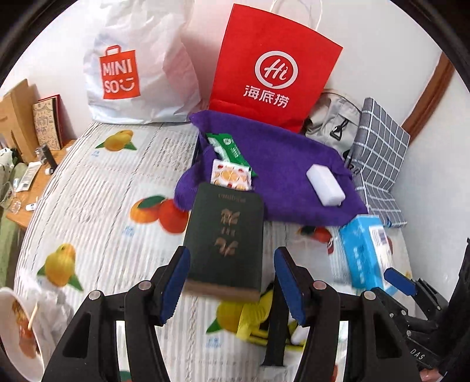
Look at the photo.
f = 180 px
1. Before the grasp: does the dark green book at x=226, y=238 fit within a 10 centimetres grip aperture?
yep
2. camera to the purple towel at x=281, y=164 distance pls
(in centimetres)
Roughly 34.5 centimetres.
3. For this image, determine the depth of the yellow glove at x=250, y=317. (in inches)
I'd say 6.6 inches.
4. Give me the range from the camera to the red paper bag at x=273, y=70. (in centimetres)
27.2 centimetres, roughly.
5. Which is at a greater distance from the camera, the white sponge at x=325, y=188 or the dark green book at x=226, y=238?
The white sponge, it's more distant.
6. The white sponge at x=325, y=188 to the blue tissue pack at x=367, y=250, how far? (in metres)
Best guess: 0.135 metres.
